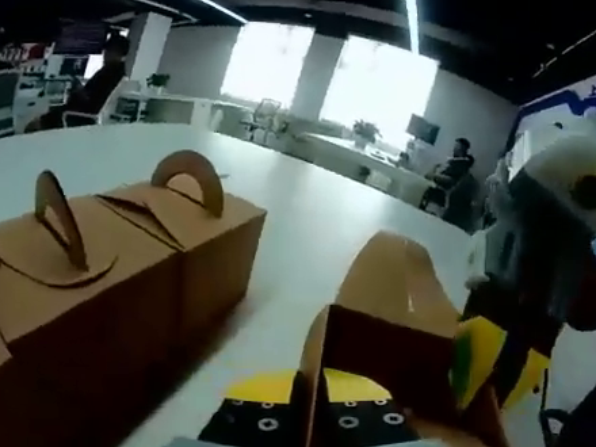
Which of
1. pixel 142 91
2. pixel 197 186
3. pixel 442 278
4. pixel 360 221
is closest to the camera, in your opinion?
pixel 197 186

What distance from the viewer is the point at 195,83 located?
5074 mm

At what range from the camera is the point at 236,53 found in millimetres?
4738

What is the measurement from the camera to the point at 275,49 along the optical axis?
177.42 inches

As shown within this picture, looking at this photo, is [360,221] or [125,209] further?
[360,221]

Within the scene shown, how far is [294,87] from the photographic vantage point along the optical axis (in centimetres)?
457.9

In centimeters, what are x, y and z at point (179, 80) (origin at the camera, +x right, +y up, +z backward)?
(-248.0, 303.2, -512.4)

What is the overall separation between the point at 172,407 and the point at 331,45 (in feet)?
16.997

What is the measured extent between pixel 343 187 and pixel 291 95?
14.439ft

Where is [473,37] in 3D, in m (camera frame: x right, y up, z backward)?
(2.302, 2.537, -2.686)

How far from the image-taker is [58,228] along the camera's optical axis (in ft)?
0.353

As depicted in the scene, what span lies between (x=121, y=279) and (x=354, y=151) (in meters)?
2.456

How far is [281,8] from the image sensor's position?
3.890m

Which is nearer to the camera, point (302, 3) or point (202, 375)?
point (202, 375)

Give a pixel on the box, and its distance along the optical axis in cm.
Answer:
(404, 285), 15.2 cm

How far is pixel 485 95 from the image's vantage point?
3660mm

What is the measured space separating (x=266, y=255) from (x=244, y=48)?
5600 millimetres

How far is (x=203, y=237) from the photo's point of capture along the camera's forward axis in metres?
0.155
